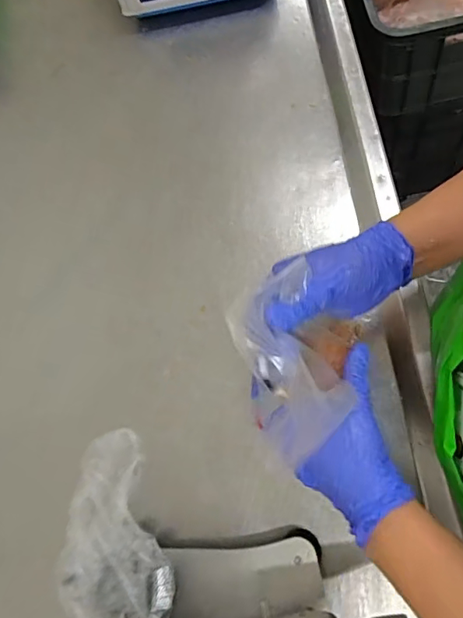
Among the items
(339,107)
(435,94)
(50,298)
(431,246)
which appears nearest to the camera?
(431,246)

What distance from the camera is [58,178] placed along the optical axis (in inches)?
27.07

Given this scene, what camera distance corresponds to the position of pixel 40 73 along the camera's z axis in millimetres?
733

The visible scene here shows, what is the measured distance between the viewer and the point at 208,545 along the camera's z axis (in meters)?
0.55

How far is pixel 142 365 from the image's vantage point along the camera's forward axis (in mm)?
593

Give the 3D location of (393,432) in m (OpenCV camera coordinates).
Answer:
(0.171, 0.122, 0.522)

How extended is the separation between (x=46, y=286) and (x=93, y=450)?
21.4 centimetres

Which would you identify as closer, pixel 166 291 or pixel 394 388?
pixel 394 388

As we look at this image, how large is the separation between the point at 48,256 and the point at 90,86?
0.26 metres

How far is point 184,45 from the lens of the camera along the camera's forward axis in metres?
0.68

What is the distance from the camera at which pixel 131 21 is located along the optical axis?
697 millimetres

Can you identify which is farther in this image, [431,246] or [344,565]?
[344,565]

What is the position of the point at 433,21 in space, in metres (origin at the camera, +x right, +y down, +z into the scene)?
(0.326, -0.465, 0.669)

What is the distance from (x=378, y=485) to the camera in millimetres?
377

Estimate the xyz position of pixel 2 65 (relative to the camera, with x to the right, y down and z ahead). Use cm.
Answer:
(-35.5, -38.7, 76.5)

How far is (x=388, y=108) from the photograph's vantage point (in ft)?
2.88

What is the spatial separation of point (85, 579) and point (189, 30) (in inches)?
26.41

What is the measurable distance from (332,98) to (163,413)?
1.437 feet

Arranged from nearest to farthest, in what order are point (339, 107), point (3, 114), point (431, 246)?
point (431, 246), point (339, 107), point (3, 114)

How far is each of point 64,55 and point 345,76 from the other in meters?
0.43

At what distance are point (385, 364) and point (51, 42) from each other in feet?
2.24

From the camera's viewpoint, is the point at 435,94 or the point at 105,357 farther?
the point at 435,94

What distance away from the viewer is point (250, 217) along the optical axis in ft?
1.99
